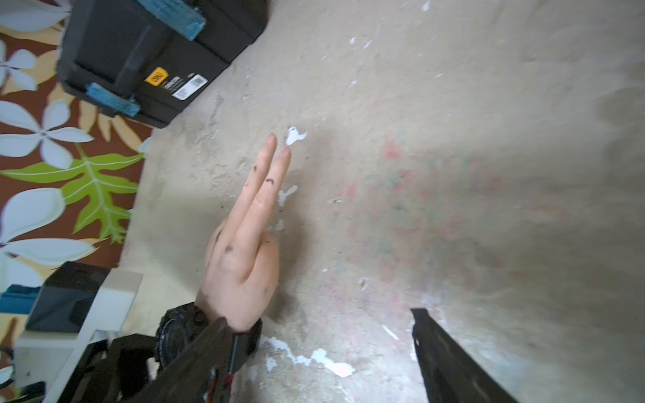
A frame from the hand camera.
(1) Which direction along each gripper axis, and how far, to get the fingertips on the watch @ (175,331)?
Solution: Left by 11.5 centimetres, down by 7.6 centimetres and forward by 5.2 centimetres.
